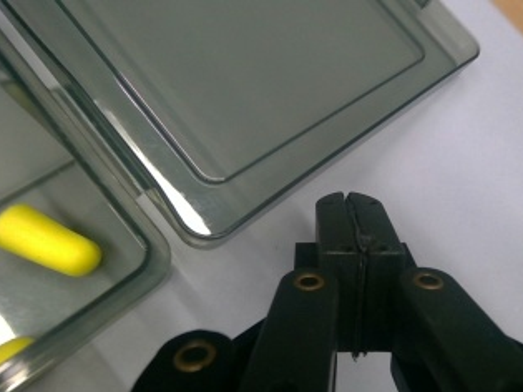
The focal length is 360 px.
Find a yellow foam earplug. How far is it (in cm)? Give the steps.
Pixel: (25, 233)
Endpoints: (36, 261), (56, 223)
Size in pixels = sqrt((56 - 36)^2 + (261 - 223)^2) = 43 px
Actual size ≈ 1.1 cm
Distance from the camera = focal length * actual size / size in pixels = 360 * 1.1 / 43 = 9.2 cm
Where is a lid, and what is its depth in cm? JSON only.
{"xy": [223, 92], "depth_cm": 12.2}
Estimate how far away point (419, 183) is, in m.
0.134
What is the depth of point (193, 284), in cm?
10.8
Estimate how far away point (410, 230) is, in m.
0.128
